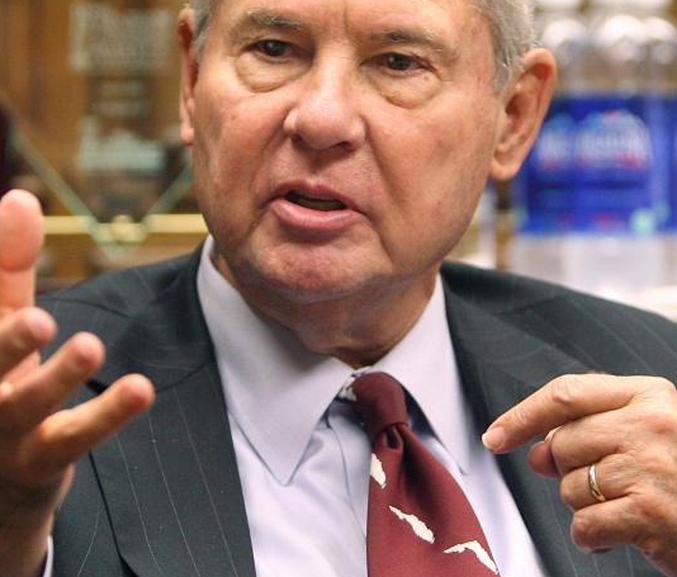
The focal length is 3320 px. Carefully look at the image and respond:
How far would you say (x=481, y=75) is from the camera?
3.23 metres

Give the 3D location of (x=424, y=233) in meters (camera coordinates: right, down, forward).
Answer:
(0.08, -0.05, 3.06)

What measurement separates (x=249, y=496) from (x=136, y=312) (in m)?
0.30

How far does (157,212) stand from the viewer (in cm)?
421

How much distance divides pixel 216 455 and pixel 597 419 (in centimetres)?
65

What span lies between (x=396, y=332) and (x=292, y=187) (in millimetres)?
354

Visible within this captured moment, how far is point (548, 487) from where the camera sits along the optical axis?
3058 mm

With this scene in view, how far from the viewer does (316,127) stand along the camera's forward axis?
289cm

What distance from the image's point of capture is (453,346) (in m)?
3.35

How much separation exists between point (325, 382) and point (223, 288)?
0.17 metres

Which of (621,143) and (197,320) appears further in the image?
(621,143)

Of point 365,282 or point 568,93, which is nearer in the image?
point 365,282

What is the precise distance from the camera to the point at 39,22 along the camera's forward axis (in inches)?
164

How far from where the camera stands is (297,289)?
2.93 metres

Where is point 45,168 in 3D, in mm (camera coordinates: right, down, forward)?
(-366, -150, 4150)

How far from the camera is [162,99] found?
14.1 ft

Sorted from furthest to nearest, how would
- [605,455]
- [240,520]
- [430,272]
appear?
[430,272]
[240,520]
[605,455]

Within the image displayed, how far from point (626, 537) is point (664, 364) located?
100cm

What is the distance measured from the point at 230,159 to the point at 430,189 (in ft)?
0.66

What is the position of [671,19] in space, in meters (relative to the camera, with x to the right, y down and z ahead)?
(0.59, -0.47, 5.83)

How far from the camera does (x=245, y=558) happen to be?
2.75 m

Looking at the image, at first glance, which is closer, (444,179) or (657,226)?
(444,179)

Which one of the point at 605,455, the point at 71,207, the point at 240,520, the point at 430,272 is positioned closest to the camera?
the point at 605,455
